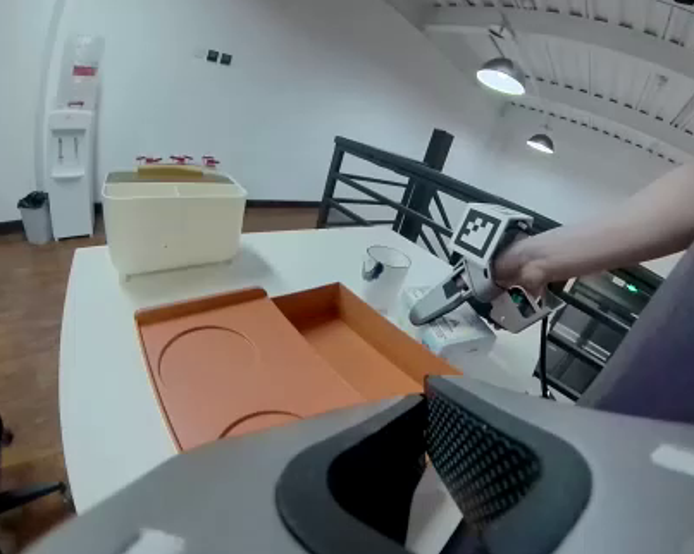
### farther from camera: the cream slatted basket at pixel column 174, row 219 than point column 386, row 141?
No

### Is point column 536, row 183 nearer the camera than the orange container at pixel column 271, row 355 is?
No

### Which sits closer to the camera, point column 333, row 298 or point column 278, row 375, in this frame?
Point column 278, row 375, it seems.

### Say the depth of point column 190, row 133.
Around 76.8 in.

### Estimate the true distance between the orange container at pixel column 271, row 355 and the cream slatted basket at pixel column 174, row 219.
That's roughly 10.2 in.

